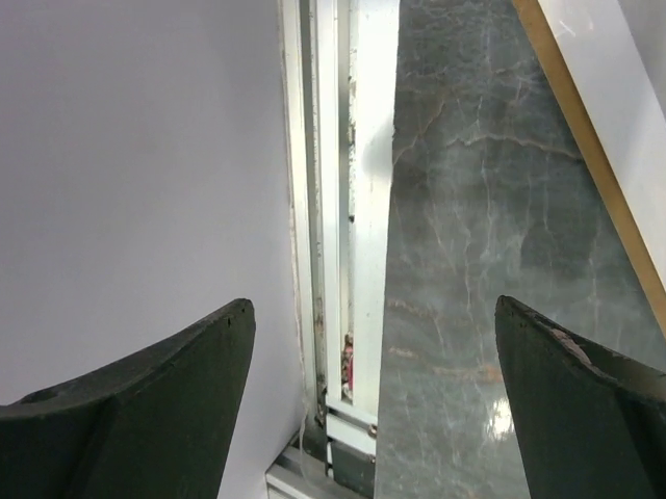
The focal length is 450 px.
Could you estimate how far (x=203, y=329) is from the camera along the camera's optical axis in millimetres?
116

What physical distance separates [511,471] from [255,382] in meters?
0.162

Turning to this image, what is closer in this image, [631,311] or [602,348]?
[602,348]

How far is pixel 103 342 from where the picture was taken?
0.618 feet

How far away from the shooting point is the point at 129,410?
3.04 inches

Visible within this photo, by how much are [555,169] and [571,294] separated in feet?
0.150

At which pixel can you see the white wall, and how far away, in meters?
(107, 156), 0.168 meters

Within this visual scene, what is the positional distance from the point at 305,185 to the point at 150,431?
177 millimetres

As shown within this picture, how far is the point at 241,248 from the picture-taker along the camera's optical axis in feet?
0.793

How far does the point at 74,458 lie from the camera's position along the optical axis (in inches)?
2.53

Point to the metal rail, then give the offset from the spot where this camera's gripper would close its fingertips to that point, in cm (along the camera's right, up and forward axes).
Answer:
(367, 207), offset (0.2, 3.7, 4.6)

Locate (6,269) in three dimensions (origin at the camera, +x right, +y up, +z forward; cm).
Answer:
(-10.1, -0.6, 15.0)

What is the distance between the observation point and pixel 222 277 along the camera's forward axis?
236 millimetres

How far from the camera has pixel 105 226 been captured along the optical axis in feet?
0.571

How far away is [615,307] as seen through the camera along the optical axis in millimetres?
143

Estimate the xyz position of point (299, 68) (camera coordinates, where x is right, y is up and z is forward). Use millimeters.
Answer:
(-16, 87, 218)

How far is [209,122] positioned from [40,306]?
96 millimetres

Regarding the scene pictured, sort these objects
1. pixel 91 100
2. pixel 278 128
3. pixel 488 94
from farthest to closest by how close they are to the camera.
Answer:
pixel 278 128
pixel 91 100
pixel 488 94

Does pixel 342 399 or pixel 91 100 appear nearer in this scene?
pixel 91 100
